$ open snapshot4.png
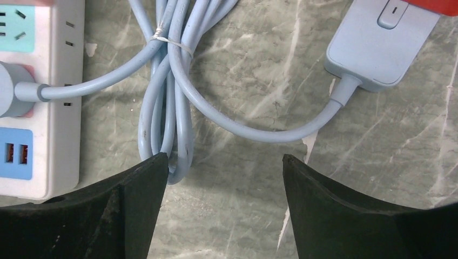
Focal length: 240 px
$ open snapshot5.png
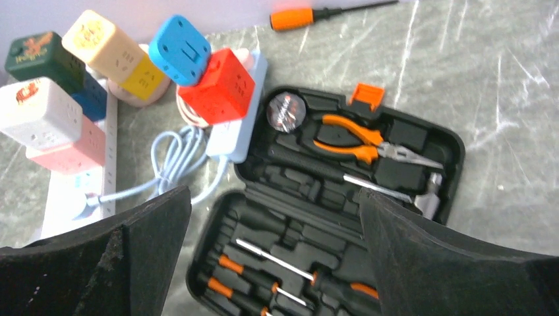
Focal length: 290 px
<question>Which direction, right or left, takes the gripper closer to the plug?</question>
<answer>Left.</answer>
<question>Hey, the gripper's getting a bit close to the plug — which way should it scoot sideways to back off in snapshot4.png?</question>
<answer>Left.</answer>
